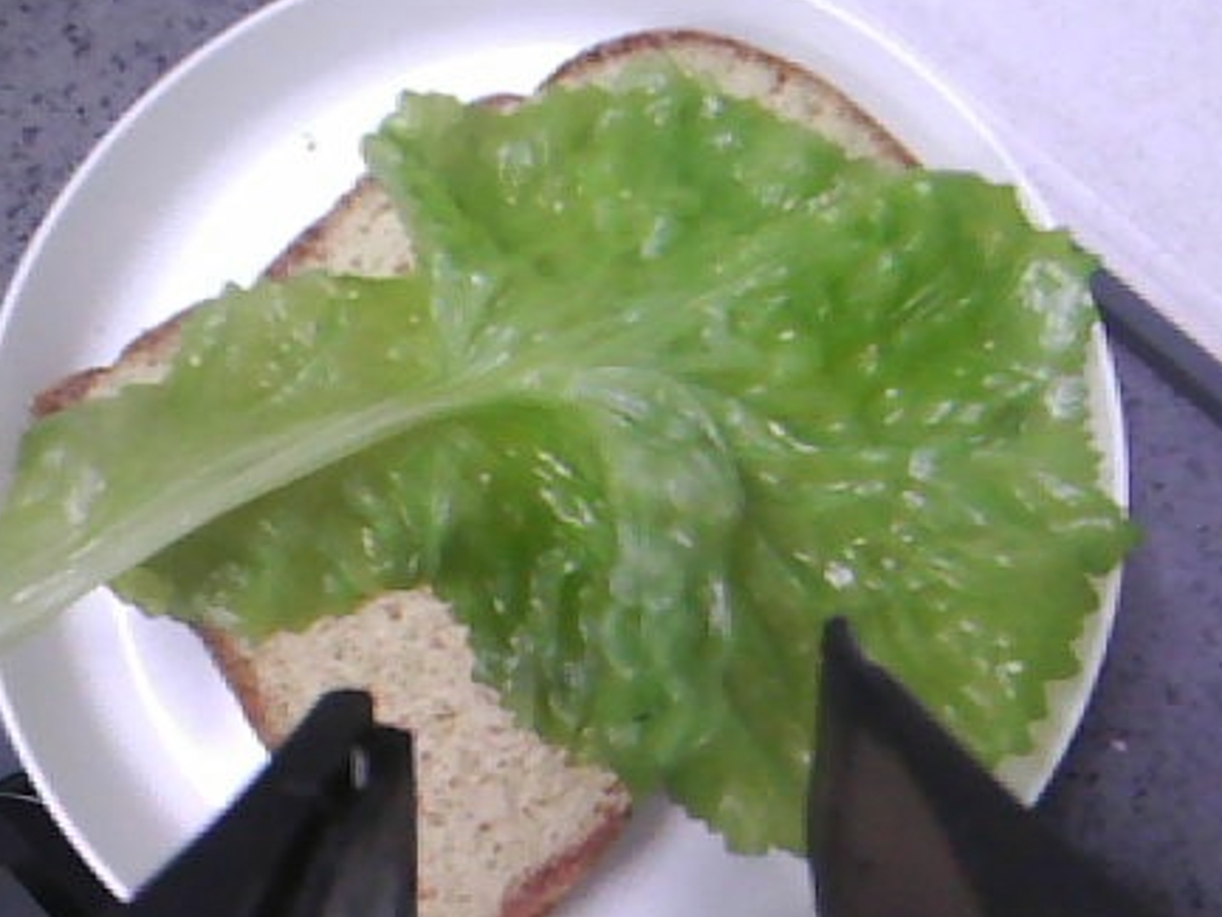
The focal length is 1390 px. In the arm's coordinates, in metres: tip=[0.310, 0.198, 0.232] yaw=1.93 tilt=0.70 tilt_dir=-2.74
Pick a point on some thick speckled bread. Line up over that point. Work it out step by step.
Thick speckled bread: at (515, 822)
Going straight down, the gripper lands at: (638, 833)
Gap right in the image ≈ -0.019 m
Gap up in the image ≈ 0.002 m
Image right, in the arm's axes = (cos(yaw), sin(yaw)) = (cos(1.93), sin(1.93)) = (-0.352, 0.936)
Image up, in the arm's axes = (-sin(yaw), cos(yaw)) = (-0.936, -0.352)
Move = gap right × image right + gap up × image up = -0.019 × (-0.352, 0.936) + 0.002 × (-0.936, -0.352) = (0.005, -0.018) m
New position = tip + move = (0.310, 0.198) + (0.005, -0.018) = (0.315, 0.180) m
Distance to move = √(0.005² + (-0.018)²) = 0.019 m
Lined up already (within 0.02 m)? 0.019 < 0.02, so yes
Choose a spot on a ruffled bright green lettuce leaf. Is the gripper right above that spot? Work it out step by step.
Ruffled bright green lettuce leaf: at (715, 385)
Going straight down, the gripper lands at: (638, 833)
Gap right in the image ≈ 0.013 m
Gap up in the image ≈ 0.061 m
Image right, in the arm's axes = (cos(yaw), sin(yaw)) = (cos(1.93), sin(1.93)) = (-0.352, 0.936)
Image up, in the arm's axes = (-sin(yaw), cos(yaw)) = (-0.936, -0.352)
Move = gap right × image right + gap up × image up = 0.013 × (-0.352, 0.936) + 0.061 × (-0.936, -0.352) = (-0.062, -0.009) m
New position = tip + move = (0.310, 0.198) + (-0.062, -0.009) = (0.248, 0.189) m
Distance to move = √((-0.062)² + (-0.009)²) = 0.063 m
Lined up (within 0.02 m)? 0.063 ≥ 0.02, so no
